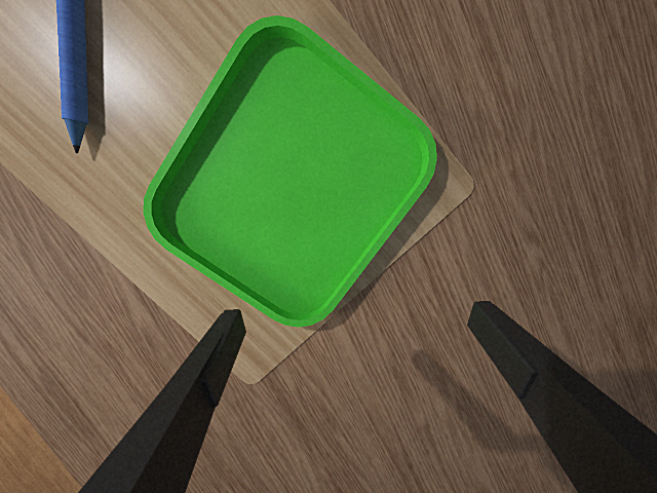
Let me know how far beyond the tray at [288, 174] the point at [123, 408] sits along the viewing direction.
0.036 m

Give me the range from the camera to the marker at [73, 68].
0.182 m

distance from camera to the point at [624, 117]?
0.208 m

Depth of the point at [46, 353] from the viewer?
0.232 m

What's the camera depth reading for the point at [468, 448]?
0.256 m

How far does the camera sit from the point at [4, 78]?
0.194 m

